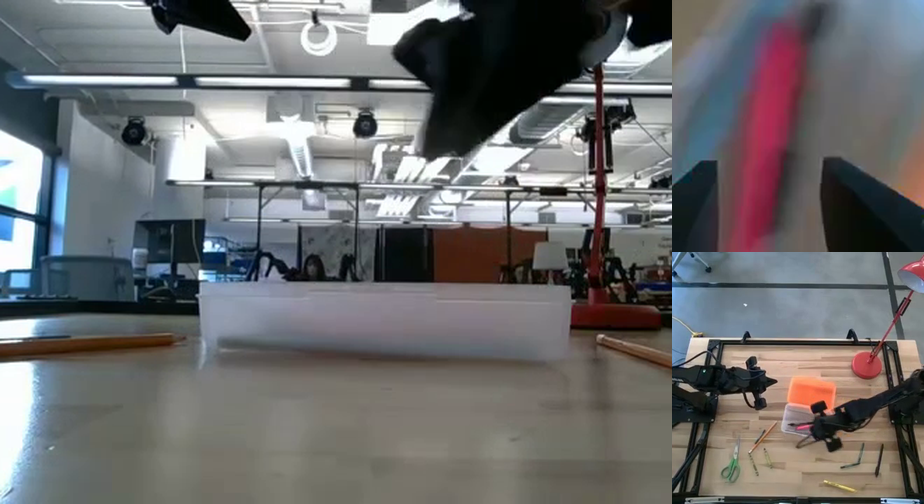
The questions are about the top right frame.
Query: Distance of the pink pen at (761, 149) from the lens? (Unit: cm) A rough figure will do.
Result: 23 cm
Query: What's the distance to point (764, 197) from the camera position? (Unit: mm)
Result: 224 mm
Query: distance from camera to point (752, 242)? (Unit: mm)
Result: 220 mm
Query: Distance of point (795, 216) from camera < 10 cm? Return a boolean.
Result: False
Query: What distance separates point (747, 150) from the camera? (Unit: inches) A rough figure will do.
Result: 9 in
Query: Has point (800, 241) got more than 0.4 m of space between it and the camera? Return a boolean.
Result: False
